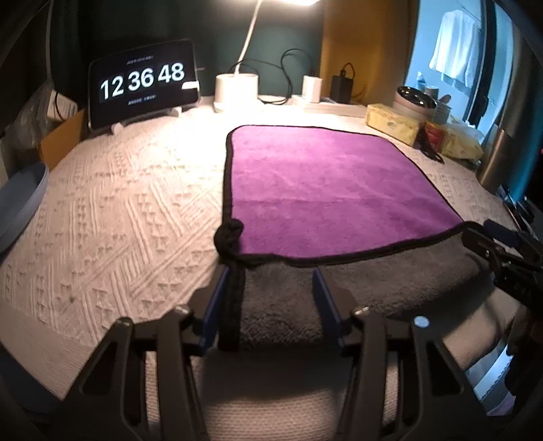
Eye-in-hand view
(1) what is distance of the spot at pixel (350, 169) to the camera
I need it in m. Leave out the unit.
Solution: 0.240
(2) Between the spot at pixel (340, 83) and the spot at pixel (156, 72), which is further from where the shot was taken?
Solution: spot at pixel (340, 83)
(3) Can you see whether the spot at pixel (384, 279) or the spot at pixel (167, 234) is farther from the camera?
Solution: spot at pixel (167, 234)
